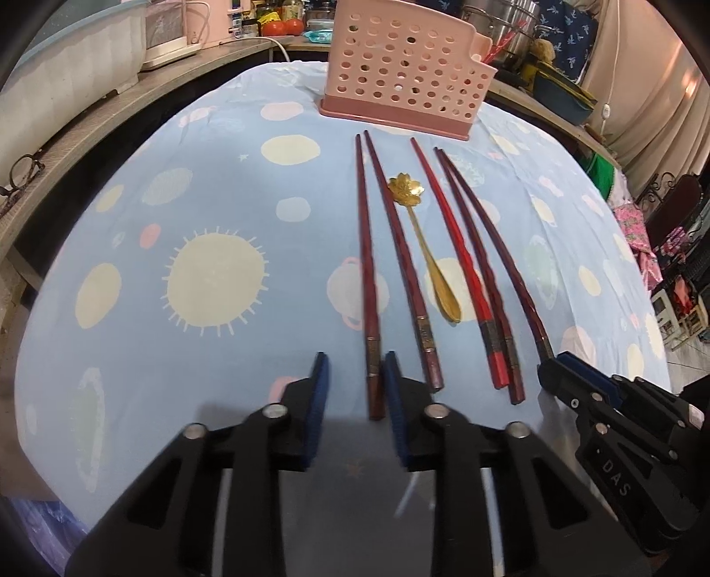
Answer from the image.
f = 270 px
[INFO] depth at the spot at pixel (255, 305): 13.7cm
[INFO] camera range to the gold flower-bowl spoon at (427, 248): 17.4cm
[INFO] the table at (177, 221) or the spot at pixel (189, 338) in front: the spot at pixel (189, 338)
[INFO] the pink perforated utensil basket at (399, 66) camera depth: 20.6cm
